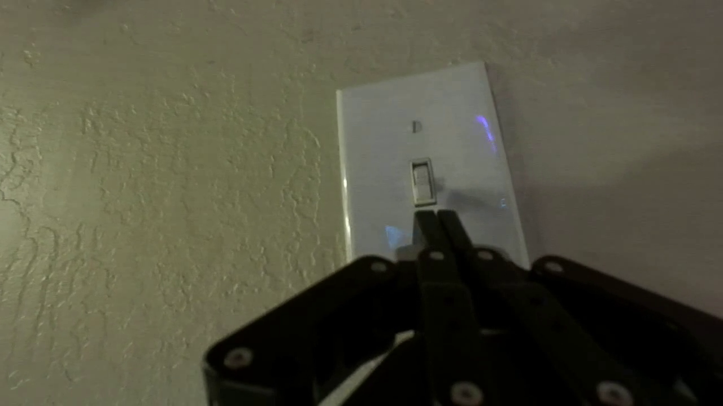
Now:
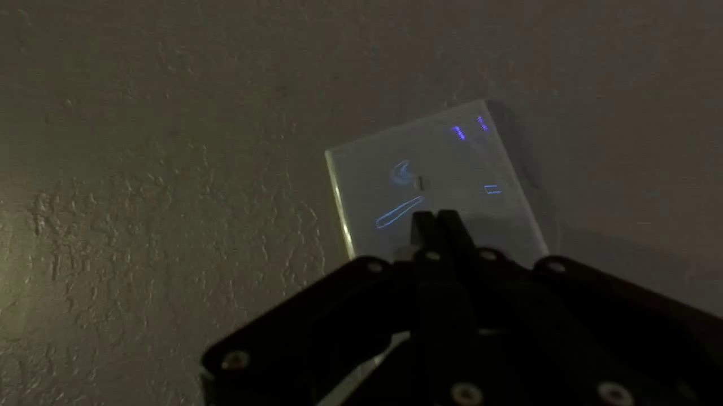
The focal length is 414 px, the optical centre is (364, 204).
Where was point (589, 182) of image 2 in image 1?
[563, 142]
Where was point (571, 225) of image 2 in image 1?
[539, 177]
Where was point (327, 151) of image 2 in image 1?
[339, 90]
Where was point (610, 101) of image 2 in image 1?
[597, 74]
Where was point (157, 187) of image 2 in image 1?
[189, 106]
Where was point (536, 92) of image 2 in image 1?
[532, 59]
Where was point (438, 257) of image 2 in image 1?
on the gripper
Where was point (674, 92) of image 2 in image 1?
[657, 73]
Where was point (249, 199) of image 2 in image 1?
[265, 125]
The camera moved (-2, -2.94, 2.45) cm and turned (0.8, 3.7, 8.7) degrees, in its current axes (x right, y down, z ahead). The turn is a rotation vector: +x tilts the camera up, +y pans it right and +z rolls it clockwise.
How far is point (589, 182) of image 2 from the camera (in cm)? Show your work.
Match in image 1: (563, 142)
Lens distortion: small
Corrected for the turn = (563, 142) rotated by (-0.8, -3.7, -8.7) degrees = (520, 123)
Shift in x = 520 - 589 = -69 px
Pixels from centre = 520 - 364 = 156 px
Depth = (focal length · move right - pixels from centre · move ahead) / shift = (414 · (-2) - 156 · 2.45) / (-69) = (-828 - 382.2) / (-69) = -1210.2 / (-69) = 17.5 cm
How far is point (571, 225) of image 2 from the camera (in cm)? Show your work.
Match in image 1: (539, 177)
Lens distortion: small
Corrected for the turn = (539, 177) rotated by (-0.8, -3.7, -8.7) degrees = (503, 160)
Shift in x = 503 - 571 = -68 px
Pixels from centre = 503 - 364 = 139 px
Depth = (focal length · move right - pixels from centre · move ahead) / shift = (414 · (-2) - 139 · 2.45) / (-68) = (-828 - 340.55) / (-68) = -1168.55 / (-68) = 17.2 cm
